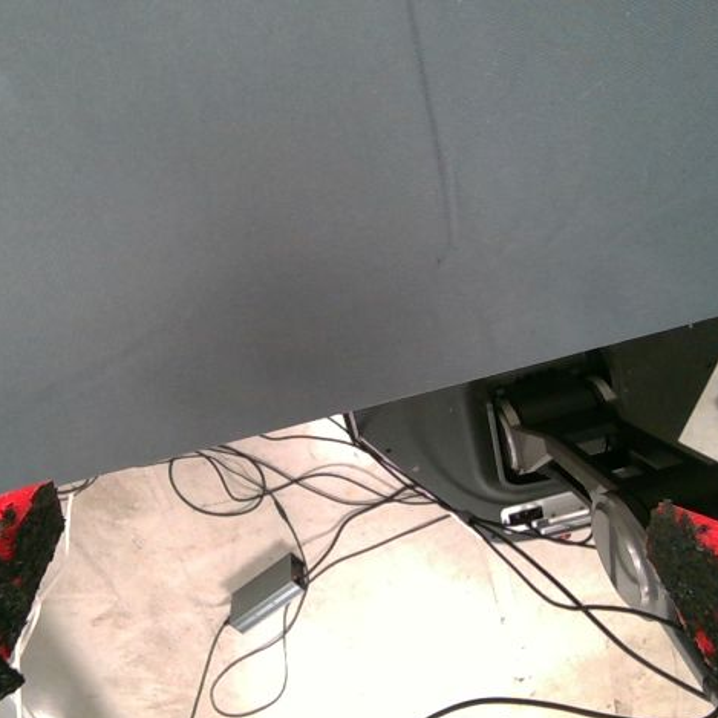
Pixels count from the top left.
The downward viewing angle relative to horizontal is 64 degrees.
